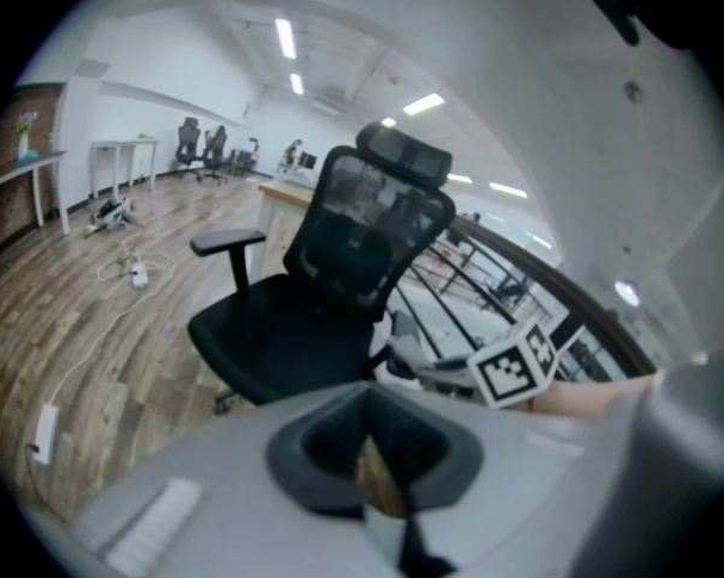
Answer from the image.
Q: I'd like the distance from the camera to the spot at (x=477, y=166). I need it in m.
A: 4.032 meters.
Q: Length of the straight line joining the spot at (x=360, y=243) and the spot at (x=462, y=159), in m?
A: 5.905 meters.
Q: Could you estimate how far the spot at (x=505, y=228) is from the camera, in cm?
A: 431.6 centimeters.
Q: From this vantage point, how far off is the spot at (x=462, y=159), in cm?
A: 421.3 centimeters.
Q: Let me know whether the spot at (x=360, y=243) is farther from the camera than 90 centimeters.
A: No.
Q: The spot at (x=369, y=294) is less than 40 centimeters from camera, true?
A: No.
